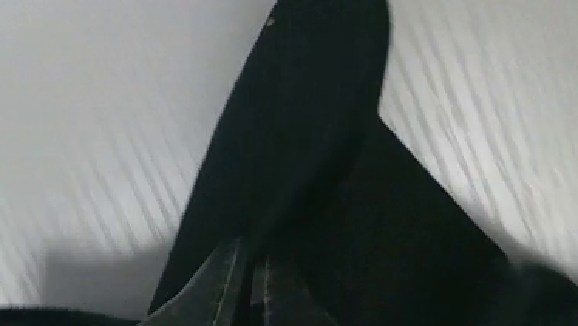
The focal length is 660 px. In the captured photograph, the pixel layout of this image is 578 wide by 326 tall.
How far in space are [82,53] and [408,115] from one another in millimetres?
85

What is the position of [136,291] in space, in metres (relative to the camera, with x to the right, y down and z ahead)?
(-0.043, 0.036, 0.185)

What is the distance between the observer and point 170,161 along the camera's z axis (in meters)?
0.18

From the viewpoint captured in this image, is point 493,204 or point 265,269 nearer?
point 265,269

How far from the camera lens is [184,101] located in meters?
0.17

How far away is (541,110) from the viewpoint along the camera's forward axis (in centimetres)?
16.8

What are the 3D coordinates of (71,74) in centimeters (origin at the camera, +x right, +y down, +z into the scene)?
(-5.7, -2.3, 17.1)

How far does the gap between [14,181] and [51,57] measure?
0.04 m

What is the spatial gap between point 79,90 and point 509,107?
110 mm

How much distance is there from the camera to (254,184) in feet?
0.53

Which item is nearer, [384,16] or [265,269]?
[265,269]

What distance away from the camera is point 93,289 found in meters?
0.18

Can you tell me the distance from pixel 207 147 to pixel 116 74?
0.03 metres

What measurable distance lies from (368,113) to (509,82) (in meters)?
0.04

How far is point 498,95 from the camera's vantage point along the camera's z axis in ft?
0.55

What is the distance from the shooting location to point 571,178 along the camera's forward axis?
171 millimetres

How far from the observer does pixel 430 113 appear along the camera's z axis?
169mm

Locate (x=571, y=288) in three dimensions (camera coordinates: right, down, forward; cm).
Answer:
(7.5, 3.3, 17.6)

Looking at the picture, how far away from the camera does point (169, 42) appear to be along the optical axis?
16.8 centimetres

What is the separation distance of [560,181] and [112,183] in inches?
4.63
